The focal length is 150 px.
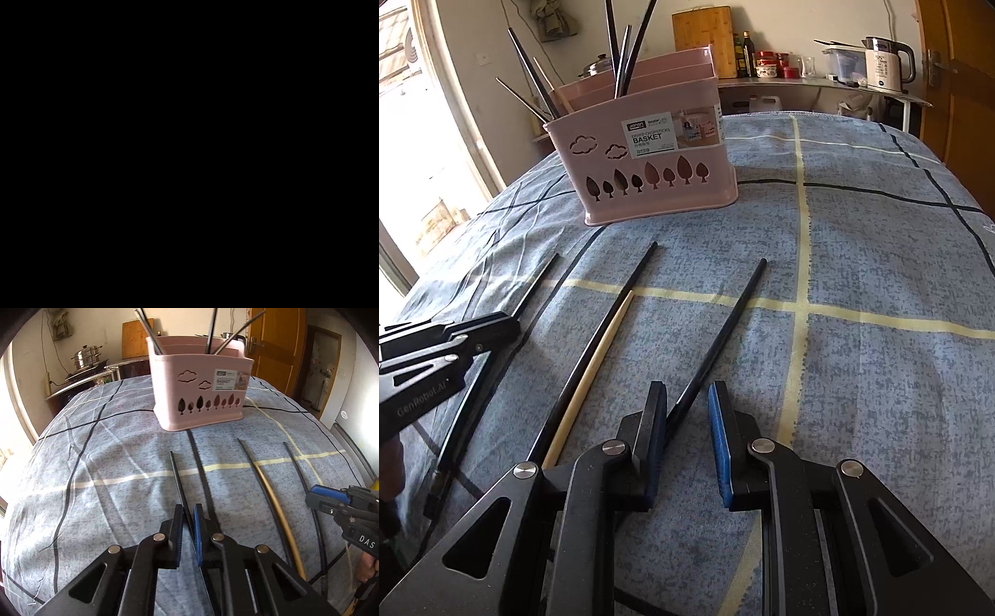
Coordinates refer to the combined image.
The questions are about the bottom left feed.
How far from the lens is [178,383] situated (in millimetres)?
156

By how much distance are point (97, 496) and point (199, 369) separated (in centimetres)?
18.8

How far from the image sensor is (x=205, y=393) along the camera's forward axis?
0.591ft

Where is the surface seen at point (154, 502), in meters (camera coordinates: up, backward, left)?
(-0.029, -0.131, 0.030)

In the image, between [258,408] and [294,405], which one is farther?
[294,405]

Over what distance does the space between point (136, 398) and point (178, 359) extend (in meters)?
0.184

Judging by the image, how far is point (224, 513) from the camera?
0.411 feet

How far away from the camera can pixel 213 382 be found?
169 mm

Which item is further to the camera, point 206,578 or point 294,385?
point 294,385

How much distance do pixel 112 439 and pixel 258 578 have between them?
0.724 ft

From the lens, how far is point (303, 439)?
20.0cm

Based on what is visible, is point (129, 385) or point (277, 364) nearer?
point (129, 385)

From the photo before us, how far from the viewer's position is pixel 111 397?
30.7cm

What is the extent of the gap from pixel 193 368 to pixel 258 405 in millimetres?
203

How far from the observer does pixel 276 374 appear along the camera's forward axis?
3.584 ft

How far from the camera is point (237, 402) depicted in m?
0.212

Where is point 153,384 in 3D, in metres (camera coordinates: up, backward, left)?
(0.141, -0.204, 0.054)
